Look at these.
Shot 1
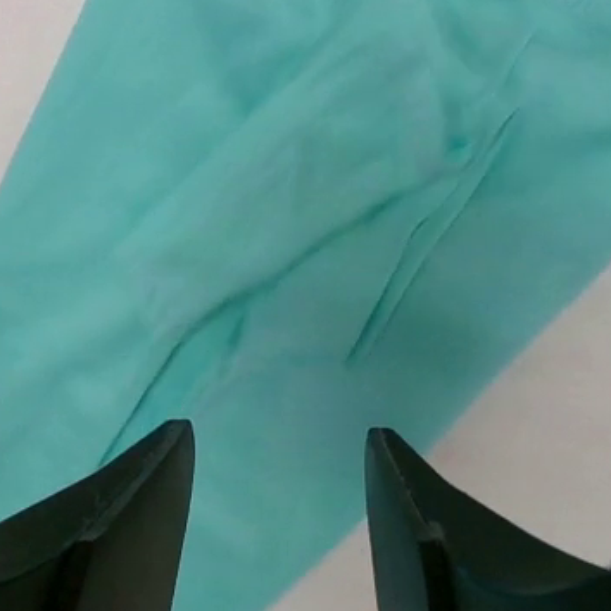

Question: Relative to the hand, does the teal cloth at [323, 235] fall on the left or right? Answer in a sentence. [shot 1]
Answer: To grasp the teal cloth at [323, 235], the jaws have to slide right.

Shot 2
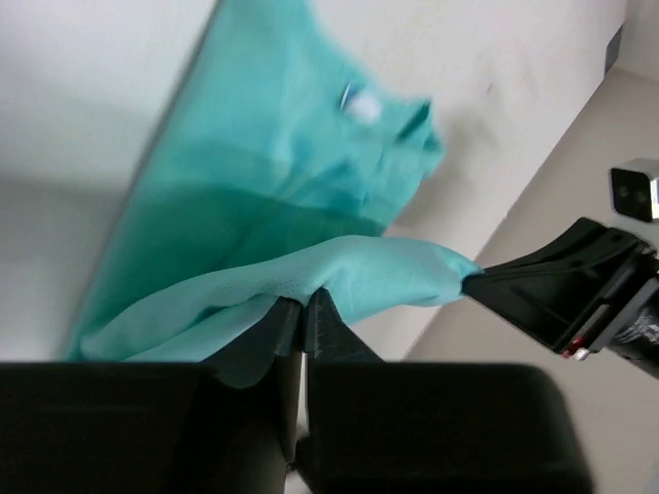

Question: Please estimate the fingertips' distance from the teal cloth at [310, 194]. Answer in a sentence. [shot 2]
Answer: The gap between the jaw tips and the teal cloth at [310, 194] is about 12.5 cm.

